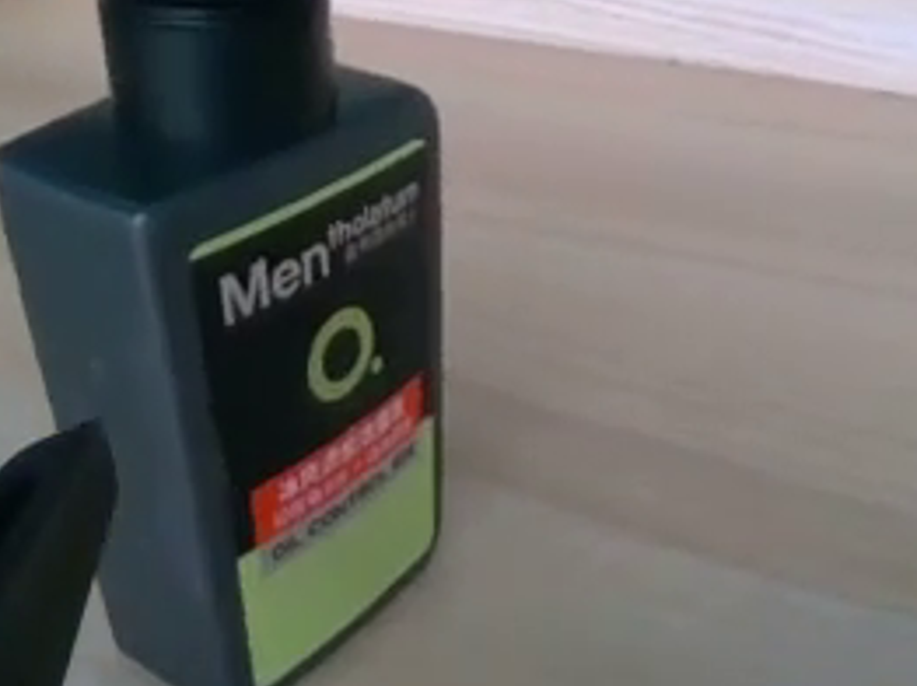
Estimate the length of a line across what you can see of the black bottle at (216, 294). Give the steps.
Real span ~ 6.3 cm
Opposite edges: (22, 294), (439, 294)
Span in pixels = 439 - 22 = 417 px
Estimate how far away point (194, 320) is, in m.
0.148
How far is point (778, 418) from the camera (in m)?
0.272
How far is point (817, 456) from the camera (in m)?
0.261
